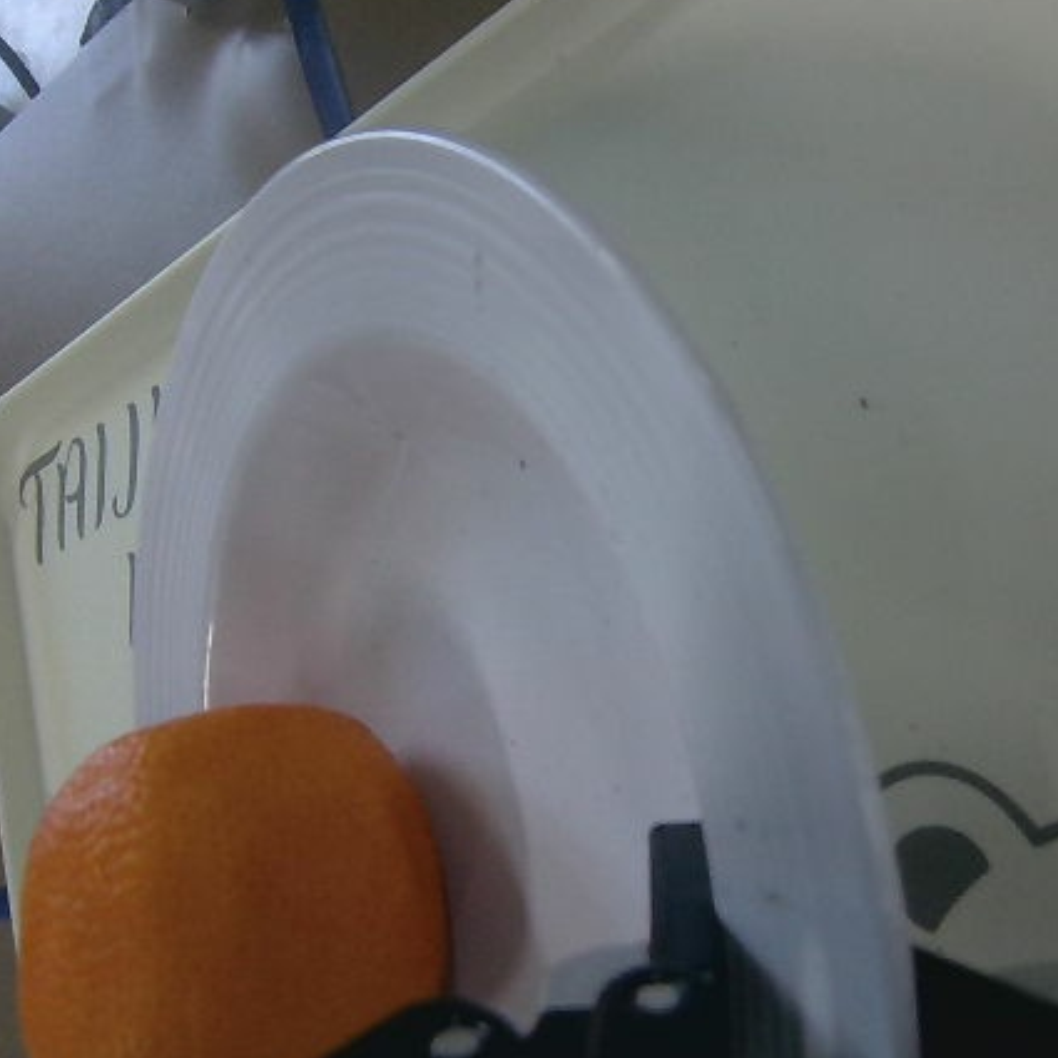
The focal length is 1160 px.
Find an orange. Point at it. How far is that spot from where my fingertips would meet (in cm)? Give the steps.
Where the fingertips would meet: at (720, 897), depth ≈ 16.0 cm
Orange: at (235, 904), depth ≈ 18.8 cm
Ahead = object depth - fingertip depth = 18.8 - 16.0 = 2.8 cm
Right of the fingertips ≈ -7.7 cm
Down from the fingertips ≈ 1.1 cm
Distance = √(ahead² + right² + down²) = √(2.8² + (-7.7)² + 1.1²) = 8.3 cm
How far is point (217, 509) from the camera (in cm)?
24.1
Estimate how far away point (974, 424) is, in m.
0.18
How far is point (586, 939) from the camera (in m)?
0.20
